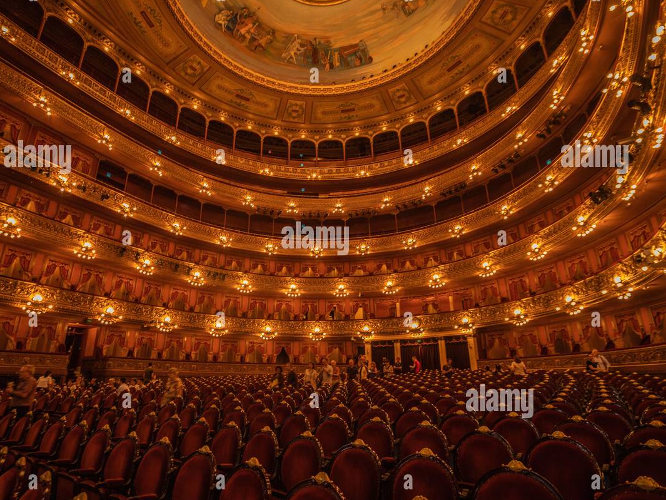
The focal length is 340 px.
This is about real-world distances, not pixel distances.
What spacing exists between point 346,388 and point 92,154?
16217mm

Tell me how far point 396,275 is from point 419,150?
8142 millimetres

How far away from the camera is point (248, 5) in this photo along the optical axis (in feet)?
64.1

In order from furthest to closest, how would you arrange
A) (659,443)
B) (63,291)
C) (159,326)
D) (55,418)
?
(159,326), (63,291), (55,418), (659,443)

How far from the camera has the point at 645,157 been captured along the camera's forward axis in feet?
27.8

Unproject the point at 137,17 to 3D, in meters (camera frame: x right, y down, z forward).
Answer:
(-9.42, -11.08, 16.43)

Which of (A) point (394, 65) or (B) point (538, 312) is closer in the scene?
(B) point (538, 312)

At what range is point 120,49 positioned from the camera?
56.2ft

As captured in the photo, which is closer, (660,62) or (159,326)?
(660,62)

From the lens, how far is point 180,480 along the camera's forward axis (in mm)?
2509

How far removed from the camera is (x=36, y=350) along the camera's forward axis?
39.1 ft

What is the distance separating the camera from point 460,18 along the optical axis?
18.1 m

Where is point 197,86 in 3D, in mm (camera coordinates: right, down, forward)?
(-8073, -9638, 20313)

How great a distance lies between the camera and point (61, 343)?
1304 cm

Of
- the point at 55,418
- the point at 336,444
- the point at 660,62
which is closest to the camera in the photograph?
the point at 336,444

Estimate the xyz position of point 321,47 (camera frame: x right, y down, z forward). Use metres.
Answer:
(-0.79, -12.36, 21.69)

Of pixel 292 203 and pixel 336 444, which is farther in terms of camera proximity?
pixel 292 203

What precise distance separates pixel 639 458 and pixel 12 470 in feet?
13.8

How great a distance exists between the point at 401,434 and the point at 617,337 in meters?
12.9

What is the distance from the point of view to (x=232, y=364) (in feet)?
57.7

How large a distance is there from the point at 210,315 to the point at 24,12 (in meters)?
15.3

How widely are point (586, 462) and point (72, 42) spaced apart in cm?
2259

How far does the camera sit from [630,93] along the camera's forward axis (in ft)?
30.6
